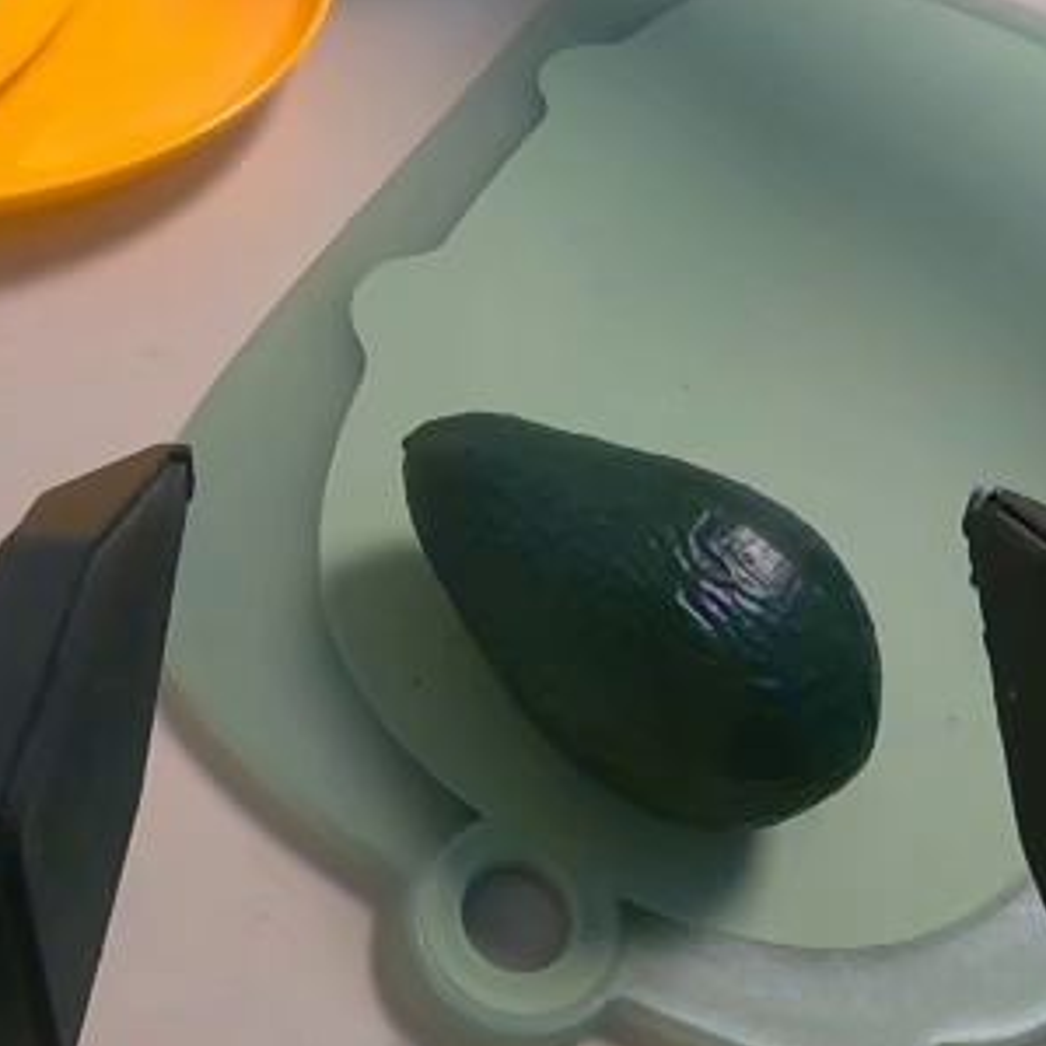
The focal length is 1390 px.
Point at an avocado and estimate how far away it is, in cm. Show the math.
Pixel: (662, 617)
Endpoints: (406, 503), (872, 736)
Span in pixels = √((872 - 406)² + (736 - 503)²) = 521 px
True span ≈ 8.8 cm
Distance = focal length · true span / span in pixels = 1390 · 8.8 / 521 = 23.5 cm
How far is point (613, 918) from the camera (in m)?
0.235
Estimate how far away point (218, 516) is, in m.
0.286
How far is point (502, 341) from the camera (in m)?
0.317
